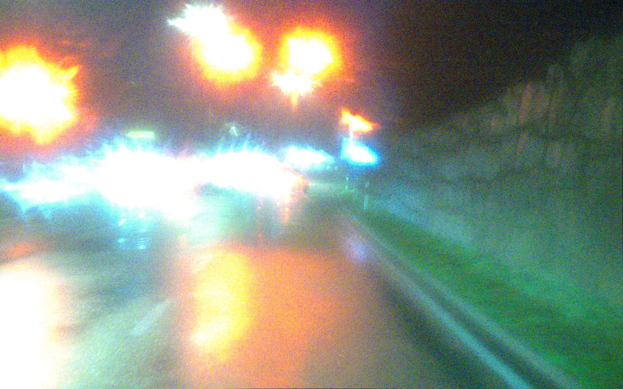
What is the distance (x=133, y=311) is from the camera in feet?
38.0

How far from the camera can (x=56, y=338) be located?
975cm

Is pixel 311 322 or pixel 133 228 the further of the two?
pixel 133 228

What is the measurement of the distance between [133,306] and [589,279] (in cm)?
474

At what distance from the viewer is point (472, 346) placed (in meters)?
9.83

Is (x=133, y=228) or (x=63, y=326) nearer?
(x=63, y=326)

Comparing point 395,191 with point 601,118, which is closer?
point 601,118

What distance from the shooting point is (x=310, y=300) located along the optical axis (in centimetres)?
1312

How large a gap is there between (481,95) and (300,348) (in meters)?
37.2

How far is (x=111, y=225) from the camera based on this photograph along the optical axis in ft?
182

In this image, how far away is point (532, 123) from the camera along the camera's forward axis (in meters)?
15.0

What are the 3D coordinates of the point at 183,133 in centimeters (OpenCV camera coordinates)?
(-637, -288, 5603)

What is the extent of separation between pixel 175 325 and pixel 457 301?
3874 millimetres

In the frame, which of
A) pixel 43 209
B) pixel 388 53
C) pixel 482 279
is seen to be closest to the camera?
pixel 482 279

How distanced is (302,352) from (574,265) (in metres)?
4.26

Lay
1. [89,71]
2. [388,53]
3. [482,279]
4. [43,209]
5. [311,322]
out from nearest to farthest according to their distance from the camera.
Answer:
[311,322], [482,279], [43,209], [388,53], [89,71]

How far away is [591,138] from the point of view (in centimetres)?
1216

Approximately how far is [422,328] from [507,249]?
4.91 meters

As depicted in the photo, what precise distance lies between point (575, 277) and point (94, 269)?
24.7ft

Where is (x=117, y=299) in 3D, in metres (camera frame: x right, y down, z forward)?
(-2.15, 1.22, 12.50)

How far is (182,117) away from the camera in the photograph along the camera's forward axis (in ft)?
183

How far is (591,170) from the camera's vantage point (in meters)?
11.9

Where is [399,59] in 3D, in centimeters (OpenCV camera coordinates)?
(374, -541, 4624)
